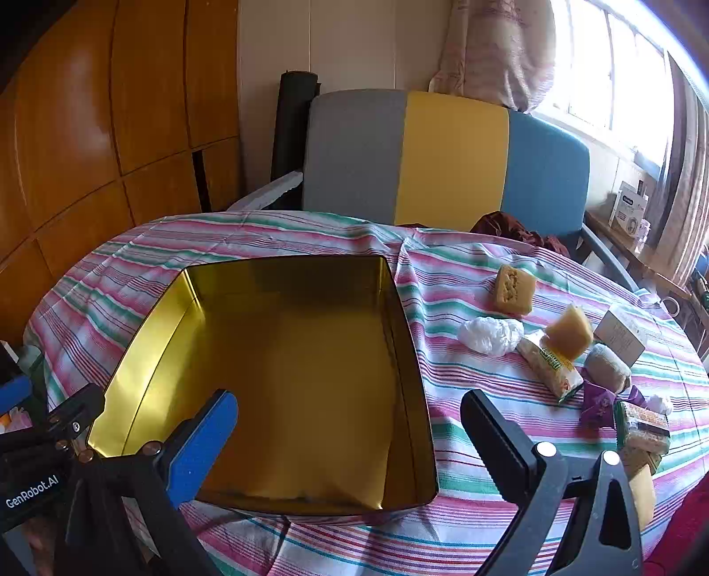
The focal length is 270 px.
Query: is there a gold tin here
Result: Yes
Query: Looking at this photo, would you say the striped cloth at (284, 231) is nearer to the camera than point (380, 410)? If something is missing from the image, reply 'unknown'.
Result: No
